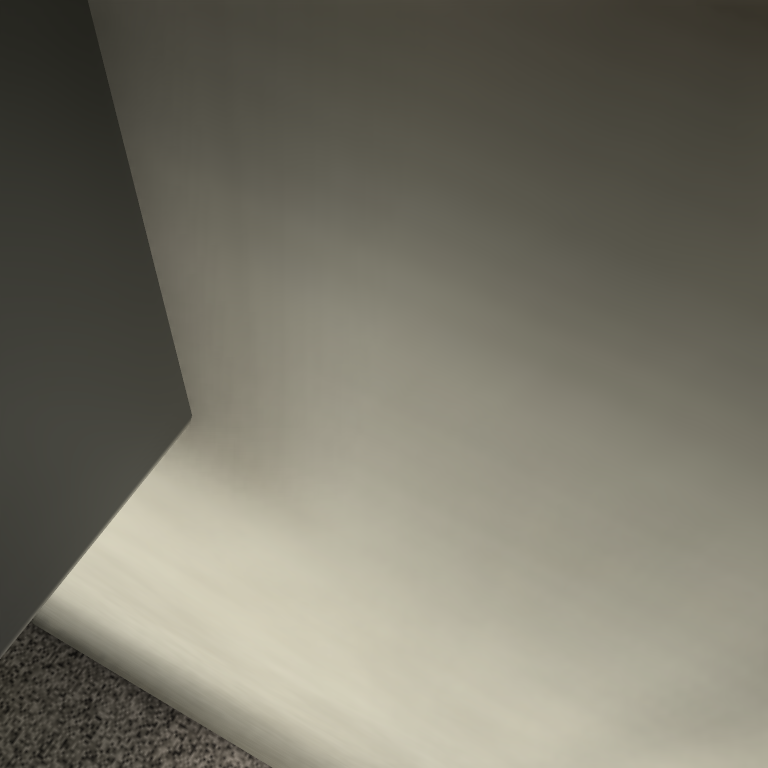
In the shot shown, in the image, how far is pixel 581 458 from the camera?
0.330ft

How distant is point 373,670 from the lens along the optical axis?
10.79 inches

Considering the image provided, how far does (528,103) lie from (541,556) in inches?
3.70

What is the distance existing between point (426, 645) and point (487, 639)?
0.122ft

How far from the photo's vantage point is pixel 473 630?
7.13 inches

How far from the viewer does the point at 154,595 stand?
0.39 meters

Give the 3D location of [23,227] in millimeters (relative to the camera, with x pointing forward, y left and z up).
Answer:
(84, 47, 21)

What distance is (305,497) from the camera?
0.16m

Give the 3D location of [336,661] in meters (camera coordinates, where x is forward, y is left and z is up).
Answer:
(0.294, 0.022, -0.128)

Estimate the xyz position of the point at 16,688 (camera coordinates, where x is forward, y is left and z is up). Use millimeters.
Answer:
(1447, 831, -689)

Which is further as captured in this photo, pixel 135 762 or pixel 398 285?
pixel 135 762

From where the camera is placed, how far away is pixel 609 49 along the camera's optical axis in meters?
0.06

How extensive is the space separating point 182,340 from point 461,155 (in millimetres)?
81

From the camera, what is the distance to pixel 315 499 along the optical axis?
162 mm

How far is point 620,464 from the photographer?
9.7 cm

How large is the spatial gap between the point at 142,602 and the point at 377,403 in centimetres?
38.9

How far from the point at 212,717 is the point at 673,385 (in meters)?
1.16

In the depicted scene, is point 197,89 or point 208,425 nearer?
point 197,89

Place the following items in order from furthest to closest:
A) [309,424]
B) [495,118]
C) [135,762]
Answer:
[135,762], [309,424], [495,118]

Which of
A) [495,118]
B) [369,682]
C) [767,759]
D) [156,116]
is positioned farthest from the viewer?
[369,682]

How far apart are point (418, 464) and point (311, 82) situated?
0.244 ft

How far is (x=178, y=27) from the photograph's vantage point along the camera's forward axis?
0.07 meters

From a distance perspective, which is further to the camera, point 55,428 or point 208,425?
point 208,425
